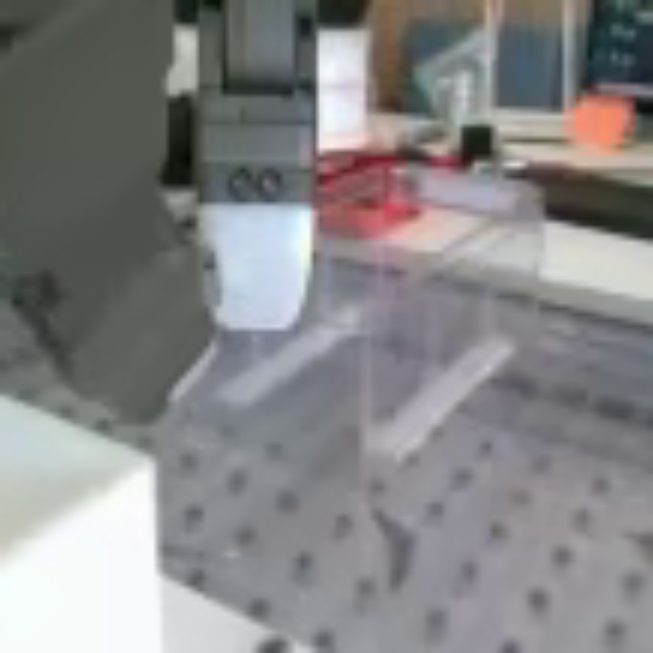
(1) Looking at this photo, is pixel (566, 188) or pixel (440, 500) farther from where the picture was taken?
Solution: pixel (566, 188)
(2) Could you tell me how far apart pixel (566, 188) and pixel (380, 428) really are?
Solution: 75.9 cm
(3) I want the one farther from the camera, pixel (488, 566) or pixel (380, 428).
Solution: pixel (380, 428)
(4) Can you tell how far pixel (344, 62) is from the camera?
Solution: 143.8 cm
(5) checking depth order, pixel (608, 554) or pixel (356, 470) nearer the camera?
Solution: pixel (608, 554)
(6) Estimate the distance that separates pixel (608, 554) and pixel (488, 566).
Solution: 4.3 cm
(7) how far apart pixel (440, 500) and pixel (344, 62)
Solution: 119.0 cm
